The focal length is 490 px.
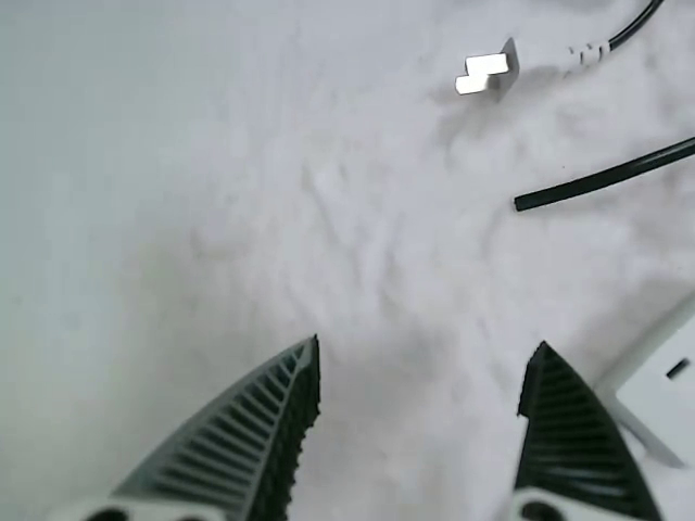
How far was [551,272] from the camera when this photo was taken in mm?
149

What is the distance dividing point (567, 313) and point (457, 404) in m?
0.042

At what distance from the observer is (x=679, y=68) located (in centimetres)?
15.2

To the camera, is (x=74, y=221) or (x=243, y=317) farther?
(x=74, y=221)

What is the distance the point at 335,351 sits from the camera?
0.160 m

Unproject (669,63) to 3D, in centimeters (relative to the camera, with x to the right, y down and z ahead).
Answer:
(10.3, -5.9, 15.3)

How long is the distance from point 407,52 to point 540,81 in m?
0.047

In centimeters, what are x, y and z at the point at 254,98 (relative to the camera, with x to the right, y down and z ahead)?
(-3.2, -6.0, 19.1)

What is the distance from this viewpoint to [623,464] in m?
0.085

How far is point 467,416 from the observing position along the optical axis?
0.146 metres

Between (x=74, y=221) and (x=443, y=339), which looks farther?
(x=74, y=221)

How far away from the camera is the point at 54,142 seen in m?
0.212

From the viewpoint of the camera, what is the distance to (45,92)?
0.722 ft

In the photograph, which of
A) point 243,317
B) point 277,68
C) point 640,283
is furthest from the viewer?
point 277,68

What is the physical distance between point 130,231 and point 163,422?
0.073 m

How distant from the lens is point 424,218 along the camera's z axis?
162 mm

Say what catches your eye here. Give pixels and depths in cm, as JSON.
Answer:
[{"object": "desk", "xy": [163, 163], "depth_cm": 19.5}, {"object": "outlet socket", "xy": [658, 391], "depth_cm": 13.2}]

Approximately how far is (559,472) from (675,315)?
78 millimetres
